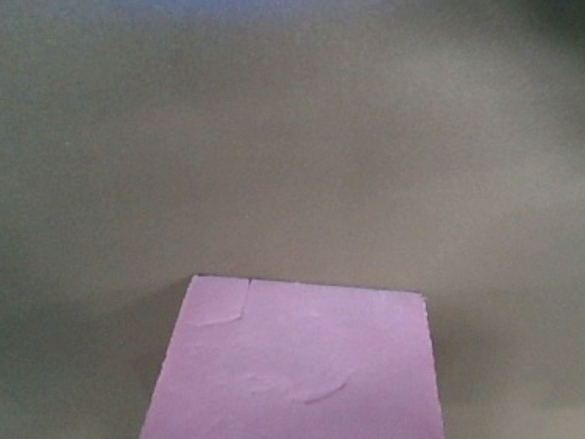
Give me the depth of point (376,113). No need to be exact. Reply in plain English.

The camera sees point (376,113) at a depth of 14 centimeters.

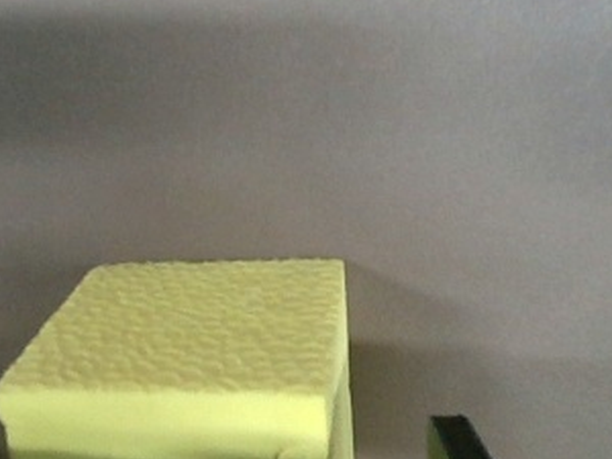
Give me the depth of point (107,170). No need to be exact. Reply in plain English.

The camera sees point (107,170) at a depth of 18 centimeters.

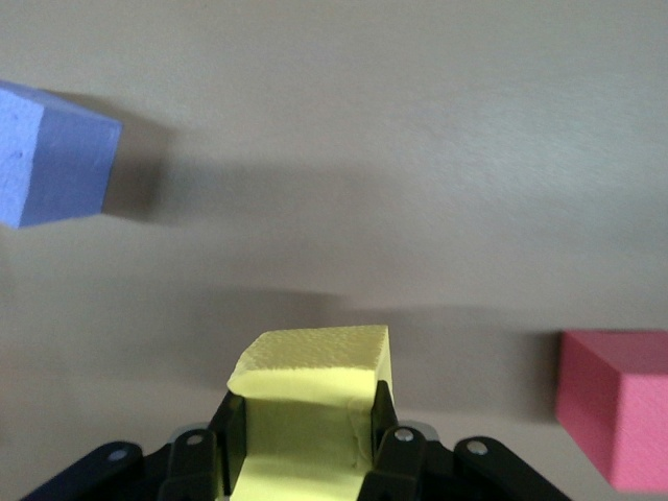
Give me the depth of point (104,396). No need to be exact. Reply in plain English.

The camera sees point (104,396) at a depth of 28 centimeters.

